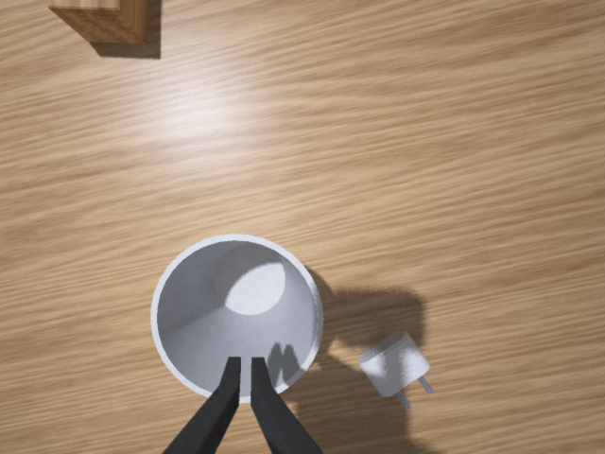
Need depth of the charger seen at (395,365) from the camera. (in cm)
23.0 cm
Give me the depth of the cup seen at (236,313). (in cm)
22.9 cm
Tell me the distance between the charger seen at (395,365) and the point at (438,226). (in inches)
3.9 in
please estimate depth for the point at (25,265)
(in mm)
218 mm
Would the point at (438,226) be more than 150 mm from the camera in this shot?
yes
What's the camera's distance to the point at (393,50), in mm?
230 mm
